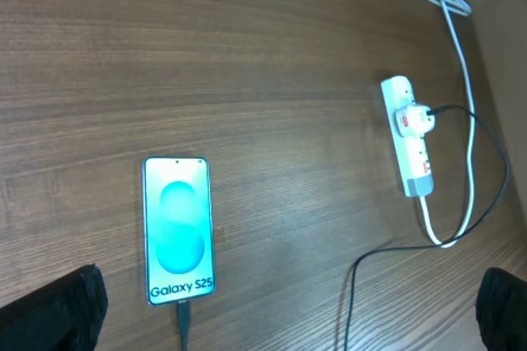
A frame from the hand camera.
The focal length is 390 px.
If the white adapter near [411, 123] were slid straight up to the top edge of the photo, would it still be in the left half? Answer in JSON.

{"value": "no"}

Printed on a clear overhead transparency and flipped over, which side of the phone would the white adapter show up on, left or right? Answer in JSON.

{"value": "left"}

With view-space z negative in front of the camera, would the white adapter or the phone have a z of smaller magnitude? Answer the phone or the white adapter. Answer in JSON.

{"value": "the phone"}

